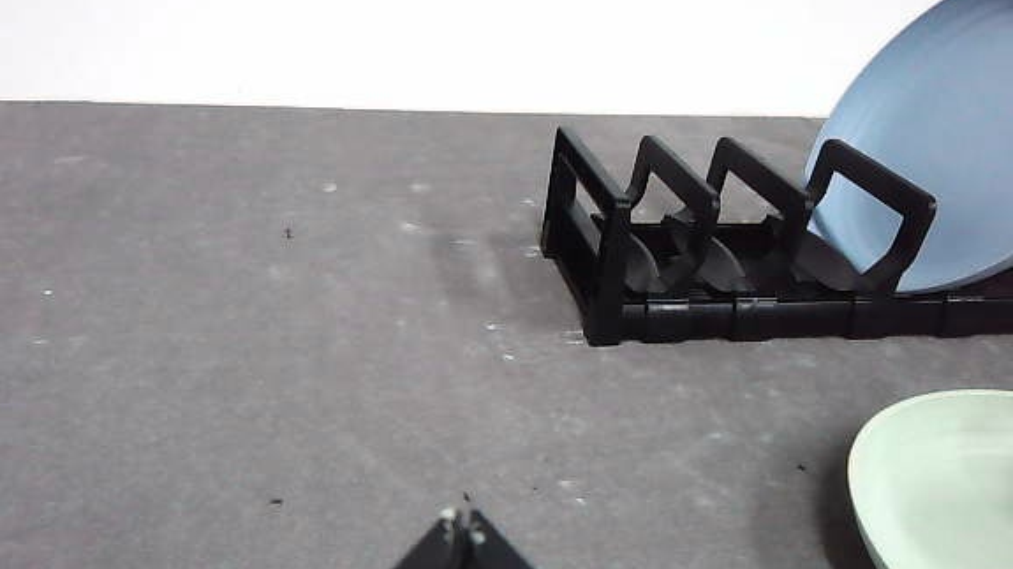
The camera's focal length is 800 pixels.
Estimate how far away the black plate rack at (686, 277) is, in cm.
43.3
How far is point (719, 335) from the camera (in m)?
0.429
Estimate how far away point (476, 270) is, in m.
0.478
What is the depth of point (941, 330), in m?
0.449
